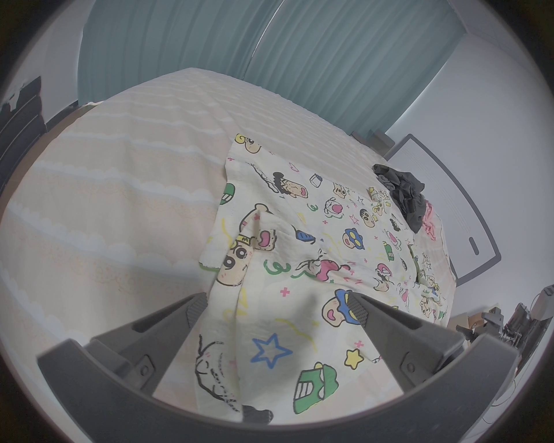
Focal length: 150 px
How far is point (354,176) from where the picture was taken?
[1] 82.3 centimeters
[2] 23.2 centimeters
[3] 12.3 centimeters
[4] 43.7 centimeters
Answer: 4
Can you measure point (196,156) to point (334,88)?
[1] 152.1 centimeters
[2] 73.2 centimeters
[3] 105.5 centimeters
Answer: 1
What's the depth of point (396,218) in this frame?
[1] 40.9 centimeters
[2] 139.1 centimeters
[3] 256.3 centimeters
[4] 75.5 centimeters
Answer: 1
